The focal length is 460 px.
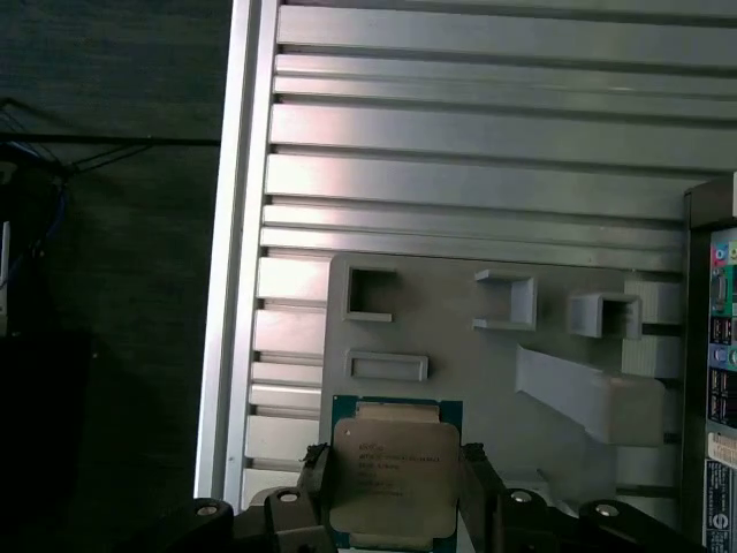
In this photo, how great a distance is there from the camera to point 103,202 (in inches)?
48.12

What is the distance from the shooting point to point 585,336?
0.334m

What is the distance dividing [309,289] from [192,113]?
1.087 metres

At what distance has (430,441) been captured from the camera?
15.3 cm

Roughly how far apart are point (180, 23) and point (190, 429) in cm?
109.8

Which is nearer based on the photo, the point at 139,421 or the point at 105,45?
the point at 139,421

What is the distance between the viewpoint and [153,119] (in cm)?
123.7

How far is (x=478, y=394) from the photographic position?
13.10 inches

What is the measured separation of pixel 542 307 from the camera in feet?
1.100

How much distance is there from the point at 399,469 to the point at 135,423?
4.048ft

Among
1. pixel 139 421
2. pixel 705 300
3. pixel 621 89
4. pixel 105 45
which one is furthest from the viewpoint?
pixel 105 45

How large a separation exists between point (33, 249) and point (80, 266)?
115 millimetres

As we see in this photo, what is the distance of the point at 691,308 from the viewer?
32.0 centimetres

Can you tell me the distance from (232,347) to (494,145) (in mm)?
253

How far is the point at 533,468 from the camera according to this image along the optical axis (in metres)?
0.329

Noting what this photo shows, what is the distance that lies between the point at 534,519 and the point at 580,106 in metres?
0.334

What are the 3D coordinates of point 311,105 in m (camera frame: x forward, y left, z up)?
(0.357, 0.043, 0.137)

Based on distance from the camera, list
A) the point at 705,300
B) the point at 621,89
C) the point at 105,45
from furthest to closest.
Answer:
the point at 105,45 > the point at 621,89 > the point at 705,300

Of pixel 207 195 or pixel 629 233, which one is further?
pixel 207 195

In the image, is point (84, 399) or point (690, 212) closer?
point (690, 212)

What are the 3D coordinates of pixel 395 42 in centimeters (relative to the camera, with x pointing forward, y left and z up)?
(35.4, -2.3, 18.6)

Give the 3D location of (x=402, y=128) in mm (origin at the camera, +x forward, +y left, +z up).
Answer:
(350, -28, 117)

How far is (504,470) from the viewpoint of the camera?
12.90 inches
